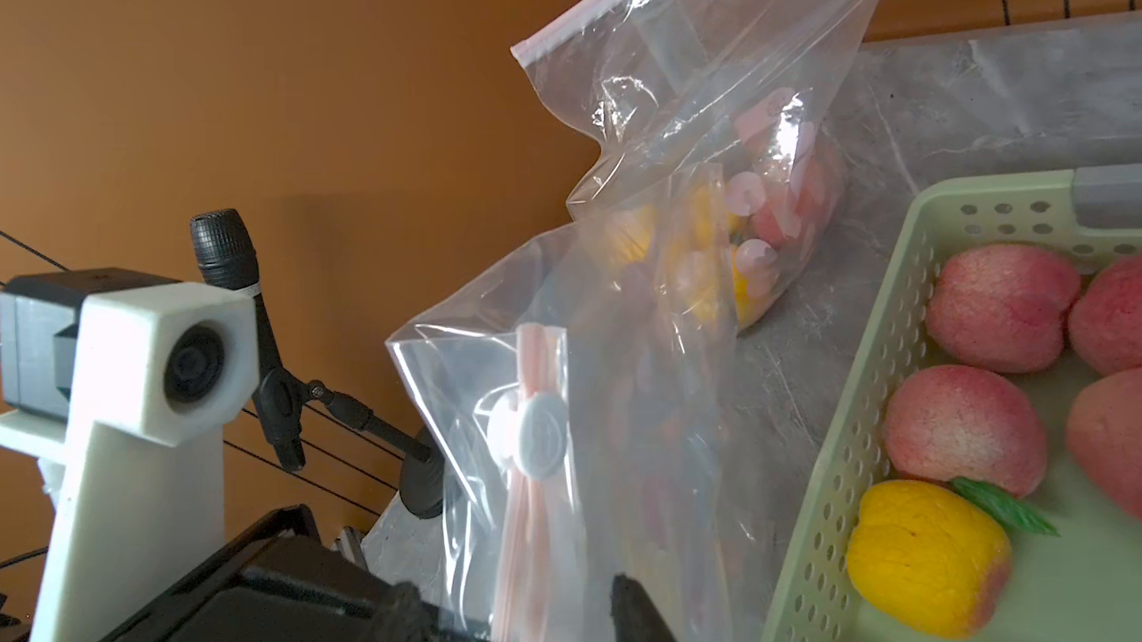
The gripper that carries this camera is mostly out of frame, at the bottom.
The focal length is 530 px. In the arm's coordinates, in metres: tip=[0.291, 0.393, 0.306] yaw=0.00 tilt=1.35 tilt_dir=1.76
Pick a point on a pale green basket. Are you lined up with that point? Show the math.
Pale green basket: pixel (1140, 628)
Going straight down, the gripper lands: below the image
Error right in the image ≈ 0.111 m
Error up in the image ≈ 0.046 m
Image right, in the arm's axes = (cos(yaw), sin(yaw)) = (cos(0.00), sin(0.00)) = (1.000, 0.000)
Image up, in the arm's axes = (-sin(yaw), cos(yaw)) = (0.000, 1.000)
Move = error right · image right + error up · image up = 0.111 · (1.000, 0.000) + 0.046 · (0.000, 1.000) = (0.111, 0.046) m
New position = tip + move = (0.291, 0.393) + (0.111, 0.046) = (0.402, 0.439) m
Length of the move = √(0.111² + 0.046²) = 0.120 m
Lined up (within 0.02 m)? 0.120 ≥ 0.02, so no
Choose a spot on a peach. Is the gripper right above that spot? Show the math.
Peach: pixel (1008, 289)
Going straight down, the gripper lands: below the image
Error right in the image ≈ 0.144 m
Error up in the image ≈ 0.176 m
Image right, in the arm's axes = (cos(yaw), sin(yaw)) = (cos(0.00), sin(0.00)) = (1.000, 0.000)
Image up, in the arm's axes = (-sin(yaw), cos(yaw)) = (0.000, 1.000)
Move = error right · image right + error up · image up = 0.144 · (1.000, 0.000) + 0.176 · (0.000, 1.000) = (0.144, 0.176) m
New position = tip + move = (0.291, 0.393) + (0.144, 0.176) = (0.435, 0.569) m
Length of the move = √(0.144² + 0.176²) = 0.227 m
Lined up (within 0.02 m)? 0.227 ≥ 0.02, so no
